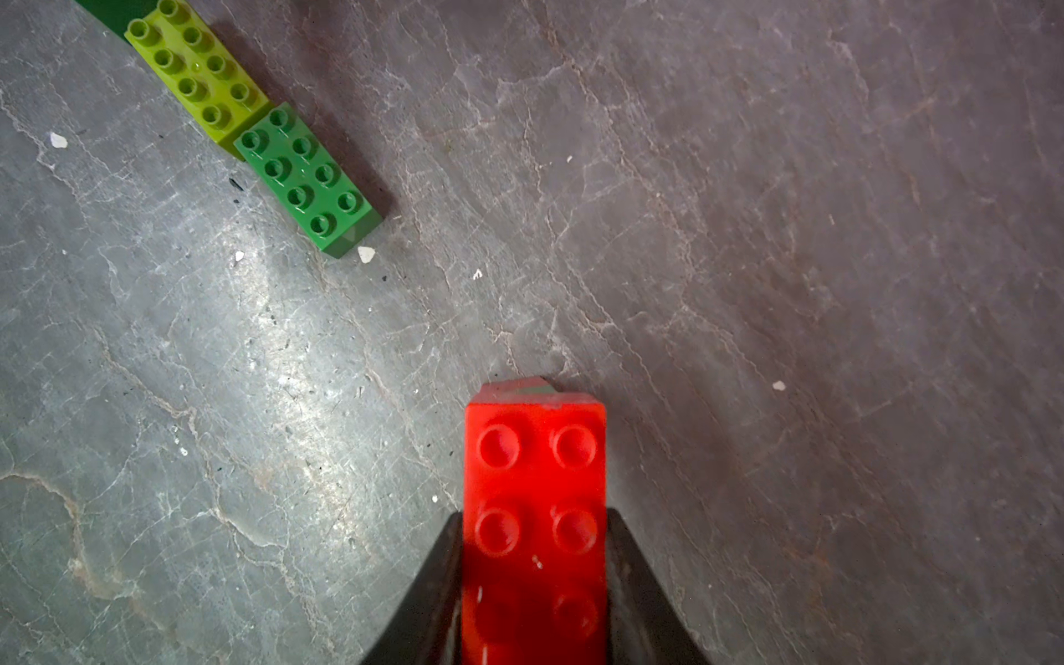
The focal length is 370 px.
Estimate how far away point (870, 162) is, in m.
0.226
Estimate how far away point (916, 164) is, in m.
0.229
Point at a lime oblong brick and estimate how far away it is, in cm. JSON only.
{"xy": [172, 37], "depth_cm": 17.7}
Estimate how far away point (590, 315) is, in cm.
20.8
